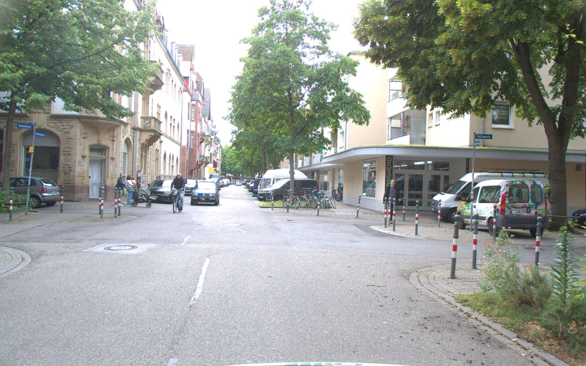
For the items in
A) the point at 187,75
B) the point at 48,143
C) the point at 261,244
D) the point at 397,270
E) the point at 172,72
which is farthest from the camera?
the point at 187,75

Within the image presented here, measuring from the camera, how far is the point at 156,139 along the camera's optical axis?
36.6 metres

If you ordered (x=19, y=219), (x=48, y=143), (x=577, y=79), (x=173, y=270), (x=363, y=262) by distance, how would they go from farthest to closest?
(x=48, y=143) → (x=577, y=79) → (x=19, y=219) → (x=363, y=262) → (x=173, y=270)

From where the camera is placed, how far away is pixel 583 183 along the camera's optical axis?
27.3 m

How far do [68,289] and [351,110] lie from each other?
2478cm

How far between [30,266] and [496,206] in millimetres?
13037

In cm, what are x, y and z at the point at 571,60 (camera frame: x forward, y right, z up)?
(1810, 1005, 419)

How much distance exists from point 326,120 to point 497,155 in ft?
32.9

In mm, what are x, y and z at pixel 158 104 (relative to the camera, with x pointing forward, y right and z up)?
(42112, -11865, 6175)

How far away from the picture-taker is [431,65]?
16648mm

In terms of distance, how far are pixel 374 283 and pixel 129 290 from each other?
3486 mm

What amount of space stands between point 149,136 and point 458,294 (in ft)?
98.2

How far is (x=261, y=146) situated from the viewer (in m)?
61.6

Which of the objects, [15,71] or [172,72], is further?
[172,72]

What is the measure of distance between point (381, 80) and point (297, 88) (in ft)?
51.4

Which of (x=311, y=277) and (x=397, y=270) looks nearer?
(x=311, y=277)

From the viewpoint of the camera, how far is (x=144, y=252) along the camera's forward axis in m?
10.1

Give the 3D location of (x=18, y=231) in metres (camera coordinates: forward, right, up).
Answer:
(13.14, -7.45, -1.32)

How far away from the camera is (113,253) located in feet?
32.4

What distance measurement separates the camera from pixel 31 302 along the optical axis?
19.4ft

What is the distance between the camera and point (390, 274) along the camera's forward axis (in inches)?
324

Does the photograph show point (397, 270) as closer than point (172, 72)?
Yes

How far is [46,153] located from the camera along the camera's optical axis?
3169 cm
